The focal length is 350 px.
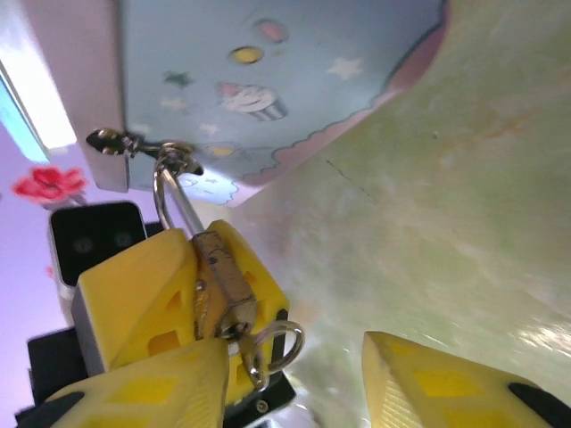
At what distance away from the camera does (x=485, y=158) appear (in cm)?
11.0

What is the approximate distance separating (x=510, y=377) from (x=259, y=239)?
0.863 feet

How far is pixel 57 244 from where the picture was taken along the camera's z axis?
0.159 m

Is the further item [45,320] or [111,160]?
[45,320]

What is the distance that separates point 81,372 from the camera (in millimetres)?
132

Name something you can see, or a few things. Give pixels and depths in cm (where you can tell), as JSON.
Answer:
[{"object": "small key", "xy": [252, 358]}, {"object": "wire ring", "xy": [282, 344]}, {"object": "brass padlock", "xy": [223, 276], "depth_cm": 8.9}]

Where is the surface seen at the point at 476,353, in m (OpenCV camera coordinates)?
(0.070, 0.052, 0.128)

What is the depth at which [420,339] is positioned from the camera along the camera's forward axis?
15.4 cm

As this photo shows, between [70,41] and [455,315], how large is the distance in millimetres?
148

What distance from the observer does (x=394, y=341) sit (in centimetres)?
8.3

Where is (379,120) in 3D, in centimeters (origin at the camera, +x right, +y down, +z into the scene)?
(3.9, -4.0, 14.9)

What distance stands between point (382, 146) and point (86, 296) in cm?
12.4

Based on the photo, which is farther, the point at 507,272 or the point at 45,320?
the point at 45,320

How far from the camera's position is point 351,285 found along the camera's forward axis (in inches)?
7.74

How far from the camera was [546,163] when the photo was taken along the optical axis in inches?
3.71

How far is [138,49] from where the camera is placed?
3.21 inches

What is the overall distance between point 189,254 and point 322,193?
0.121 m

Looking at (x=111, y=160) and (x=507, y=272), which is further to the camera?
(x=111, y=160)
